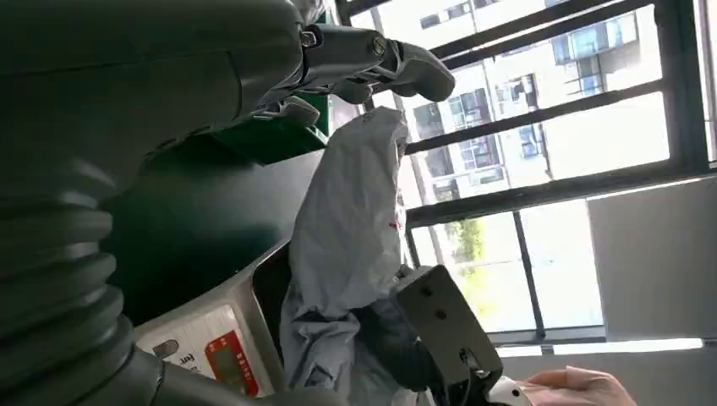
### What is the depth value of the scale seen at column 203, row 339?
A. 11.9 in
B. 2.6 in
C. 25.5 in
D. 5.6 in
A

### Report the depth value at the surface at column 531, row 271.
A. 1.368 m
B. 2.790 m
B

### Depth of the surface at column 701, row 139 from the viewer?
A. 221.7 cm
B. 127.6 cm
A

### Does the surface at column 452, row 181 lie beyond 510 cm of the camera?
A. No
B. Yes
A

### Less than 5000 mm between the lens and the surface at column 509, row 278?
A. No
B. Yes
B

